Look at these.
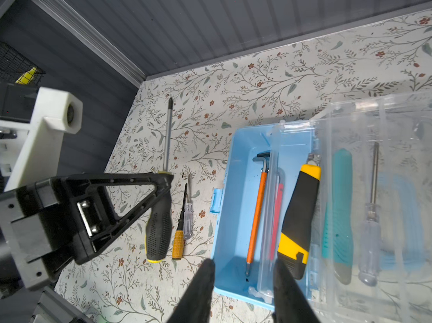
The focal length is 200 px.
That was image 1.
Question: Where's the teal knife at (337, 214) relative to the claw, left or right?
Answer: right

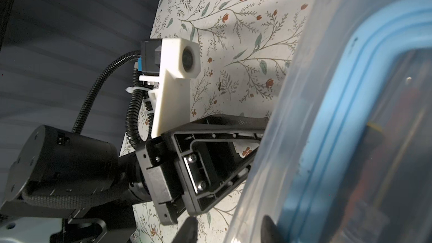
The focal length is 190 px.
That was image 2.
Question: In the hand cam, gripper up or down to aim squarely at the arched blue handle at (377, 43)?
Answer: up

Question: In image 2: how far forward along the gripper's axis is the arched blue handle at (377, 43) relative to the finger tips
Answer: approximately 1.5 centimeters

